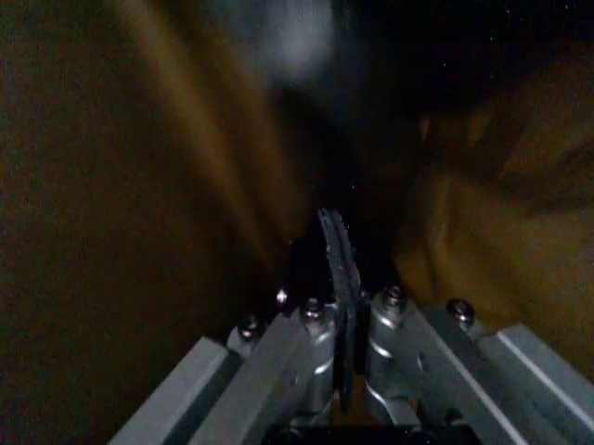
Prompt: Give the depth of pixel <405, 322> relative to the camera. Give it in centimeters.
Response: 8.4 cm or so.

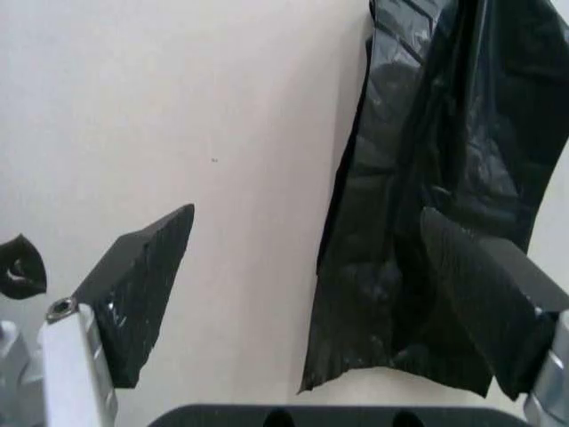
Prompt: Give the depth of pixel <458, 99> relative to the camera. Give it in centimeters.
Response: 35.9 cm or so.

